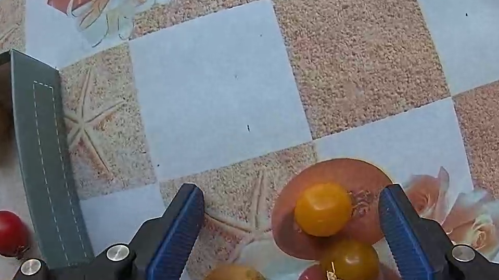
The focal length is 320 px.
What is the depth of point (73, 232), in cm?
10.5
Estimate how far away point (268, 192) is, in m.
0.123
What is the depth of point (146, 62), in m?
0.127
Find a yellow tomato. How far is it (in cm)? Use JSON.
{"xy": [323, 209], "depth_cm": 10.8}
